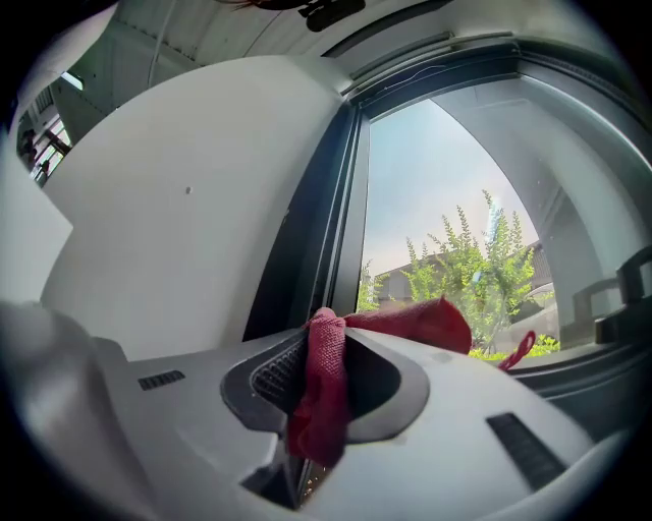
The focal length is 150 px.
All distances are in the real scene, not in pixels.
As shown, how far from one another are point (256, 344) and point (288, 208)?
0.540 ft

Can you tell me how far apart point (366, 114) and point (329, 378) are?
2.399ft

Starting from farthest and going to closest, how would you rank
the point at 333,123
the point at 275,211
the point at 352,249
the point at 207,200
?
the point at 333,123, the point at 352,249, the point at 275,211, the point at 207,200

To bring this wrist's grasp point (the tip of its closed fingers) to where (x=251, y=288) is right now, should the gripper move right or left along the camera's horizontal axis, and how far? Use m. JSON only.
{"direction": "left", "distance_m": 0.071}

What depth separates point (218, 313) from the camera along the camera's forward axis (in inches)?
4.50

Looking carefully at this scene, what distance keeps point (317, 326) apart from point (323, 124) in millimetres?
413

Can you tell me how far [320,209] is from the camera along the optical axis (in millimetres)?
205

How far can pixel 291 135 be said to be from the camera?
0.706 feet

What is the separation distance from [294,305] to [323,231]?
8.8cm

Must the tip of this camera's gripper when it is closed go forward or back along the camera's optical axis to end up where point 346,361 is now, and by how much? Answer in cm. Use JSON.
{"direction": "back", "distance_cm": 2.3}

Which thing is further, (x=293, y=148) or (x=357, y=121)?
(x=357, y=121)

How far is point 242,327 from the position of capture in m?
0.127

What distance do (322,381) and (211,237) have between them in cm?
14.4

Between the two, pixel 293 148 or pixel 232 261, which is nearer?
pixel 232 261

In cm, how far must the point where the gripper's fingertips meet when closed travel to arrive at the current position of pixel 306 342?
1.7

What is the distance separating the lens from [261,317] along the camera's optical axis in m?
0.141

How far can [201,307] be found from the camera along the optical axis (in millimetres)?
105

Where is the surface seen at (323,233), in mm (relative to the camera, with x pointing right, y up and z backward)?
(-7, 26, -174)

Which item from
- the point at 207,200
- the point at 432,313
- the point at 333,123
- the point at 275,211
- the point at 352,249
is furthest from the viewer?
the point at 333,123

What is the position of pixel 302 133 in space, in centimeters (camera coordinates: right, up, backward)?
(-5.0, 22.4, -23.6)

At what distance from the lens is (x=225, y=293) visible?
0.123m

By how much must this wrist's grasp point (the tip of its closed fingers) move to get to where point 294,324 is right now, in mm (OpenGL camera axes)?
(-26, -13, -32)

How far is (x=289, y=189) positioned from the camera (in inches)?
7.81

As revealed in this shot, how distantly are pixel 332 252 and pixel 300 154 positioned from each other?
18.0 centimetres

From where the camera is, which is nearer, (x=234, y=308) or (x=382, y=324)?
(x=382, y=324)

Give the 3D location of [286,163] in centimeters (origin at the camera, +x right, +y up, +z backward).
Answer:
(-6.2, 13.6, -20.1)

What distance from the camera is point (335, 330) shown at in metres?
0.087
